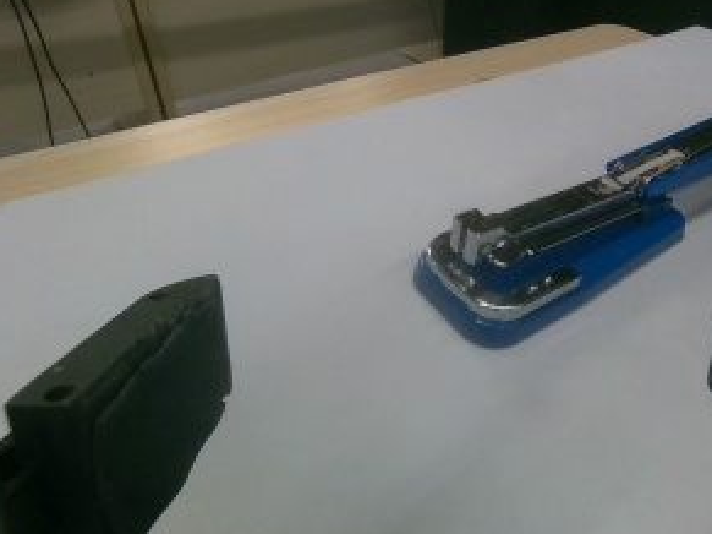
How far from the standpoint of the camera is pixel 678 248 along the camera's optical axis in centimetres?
23.8

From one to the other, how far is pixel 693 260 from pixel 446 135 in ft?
0.529

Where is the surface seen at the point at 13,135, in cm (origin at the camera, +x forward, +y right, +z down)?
(122.5, -73.2, -28.3)

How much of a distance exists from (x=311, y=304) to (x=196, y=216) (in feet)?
0.286

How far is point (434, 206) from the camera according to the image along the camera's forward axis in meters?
0.270

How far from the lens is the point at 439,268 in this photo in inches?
8.27

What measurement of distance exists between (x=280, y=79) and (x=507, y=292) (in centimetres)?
144.3

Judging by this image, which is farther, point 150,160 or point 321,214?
point 150,160

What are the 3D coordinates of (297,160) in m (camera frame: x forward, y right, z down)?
(0.309, -0.033, -0.061)

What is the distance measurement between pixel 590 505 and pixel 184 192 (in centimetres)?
23.6

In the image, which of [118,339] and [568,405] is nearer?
[118,339]

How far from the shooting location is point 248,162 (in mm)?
309

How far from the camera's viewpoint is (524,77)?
15.68 inches

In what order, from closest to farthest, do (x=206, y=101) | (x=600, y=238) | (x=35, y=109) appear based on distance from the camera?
1. (x=600, y=238)
2. (x=35, y=109)
3. (x=206, y=101)

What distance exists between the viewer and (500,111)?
0.354 meters

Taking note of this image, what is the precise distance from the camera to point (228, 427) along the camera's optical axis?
180mm

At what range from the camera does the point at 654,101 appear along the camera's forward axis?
1.185 feet
